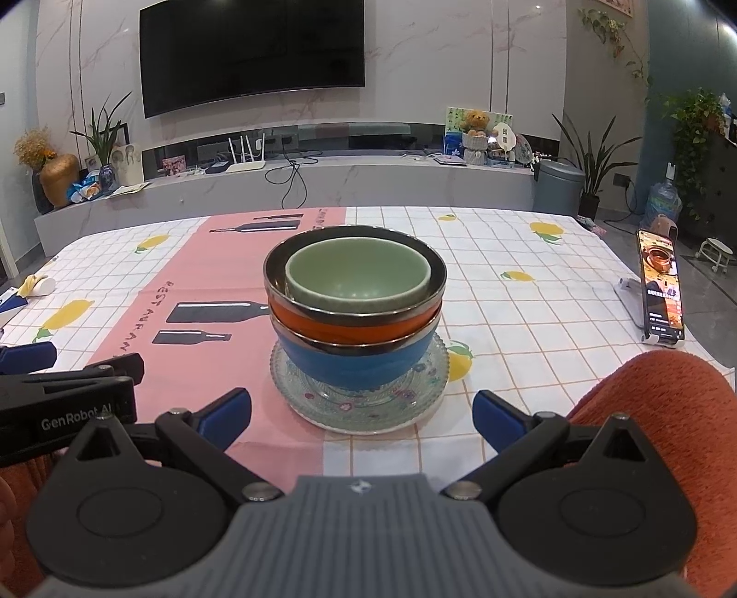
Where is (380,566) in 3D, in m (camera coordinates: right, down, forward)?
(0.002, 0.036, 0.039)

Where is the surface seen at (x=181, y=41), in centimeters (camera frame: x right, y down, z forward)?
(-95.8, -141.2, 120.3)

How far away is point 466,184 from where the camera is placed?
5.300ft

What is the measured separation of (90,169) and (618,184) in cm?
361.4

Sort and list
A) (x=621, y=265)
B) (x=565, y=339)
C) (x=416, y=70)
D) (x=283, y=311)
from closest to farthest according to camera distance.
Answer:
(x=283, y=311) < (x=565, y=339) < (x=621, y=265) < (x=416, y=70)

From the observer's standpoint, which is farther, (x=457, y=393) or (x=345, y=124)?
(x=345, y=124)

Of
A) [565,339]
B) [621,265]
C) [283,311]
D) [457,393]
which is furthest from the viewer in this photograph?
[621,265]

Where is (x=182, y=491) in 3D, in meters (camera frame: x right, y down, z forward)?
(-0.034, 0.034, 0.052)

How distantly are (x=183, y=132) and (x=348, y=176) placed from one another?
1.043 meters

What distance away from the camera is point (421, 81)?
152.7 centimetres

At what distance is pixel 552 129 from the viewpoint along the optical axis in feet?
5.432

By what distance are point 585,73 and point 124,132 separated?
2.851 metres

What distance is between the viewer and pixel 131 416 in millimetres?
134

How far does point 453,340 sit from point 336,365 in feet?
0.571

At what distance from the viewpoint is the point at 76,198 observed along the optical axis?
5.009 feet

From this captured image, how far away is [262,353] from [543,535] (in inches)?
12.77

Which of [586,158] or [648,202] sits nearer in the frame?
[586,158]

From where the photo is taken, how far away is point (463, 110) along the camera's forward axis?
5.243 feet

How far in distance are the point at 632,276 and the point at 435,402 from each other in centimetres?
51.0

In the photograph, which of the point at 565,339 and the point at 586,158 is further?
the point at 586,158

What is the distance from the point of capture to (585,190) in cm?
164.4

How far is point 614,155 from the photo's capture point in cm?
167.5

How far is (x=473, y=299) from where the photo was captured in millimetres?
416
